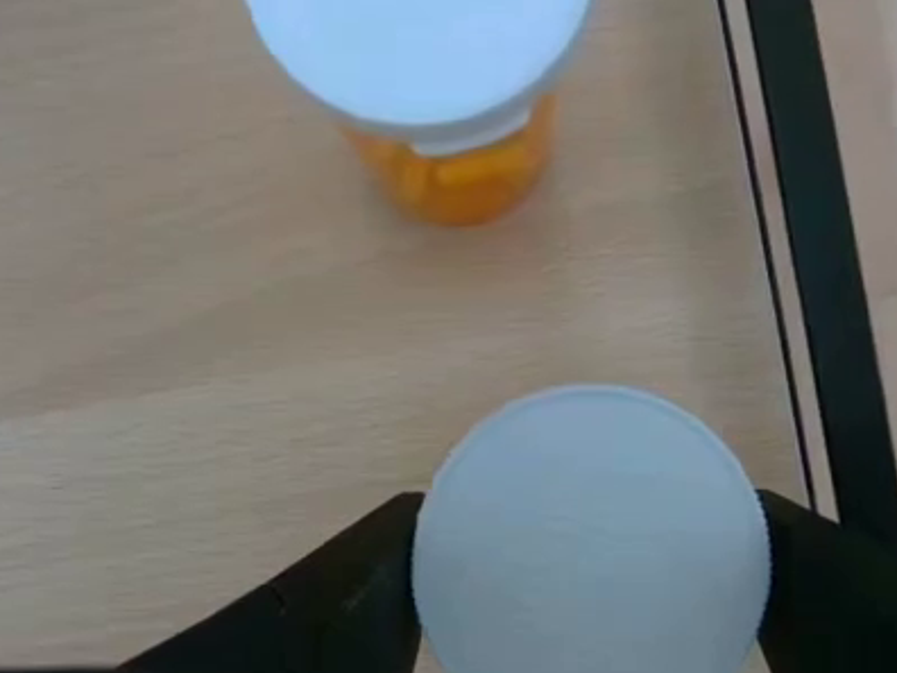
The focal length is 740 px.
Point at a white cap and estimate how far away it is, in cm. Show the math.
Position in the image: (592, 551)
Edges: (413, 564), (769, 564)
Size in the image = 769 - 413 = 356 px
True size ≈ 4.2 cm
Depth = focal length · true size / size in the image = 740 · 4.2 / 356 = 8.7 cm
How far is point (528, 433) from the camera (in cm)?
8.6
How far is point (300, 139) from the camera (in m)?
0.156
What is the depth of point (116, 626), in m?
0.154
